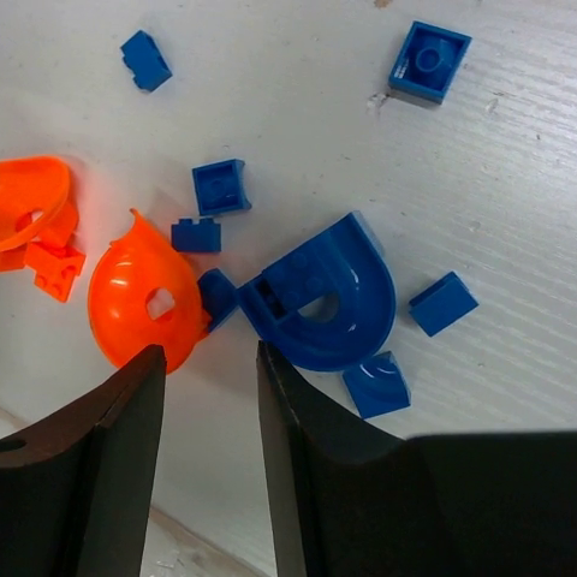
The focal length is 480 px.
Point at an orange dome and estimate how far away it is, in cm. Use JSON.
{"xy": [147, 302], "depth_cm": 16.1}
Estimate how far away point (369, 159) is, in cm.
14.3
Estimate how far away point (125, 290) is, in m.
0.160
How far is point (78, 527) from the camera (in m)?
0.061
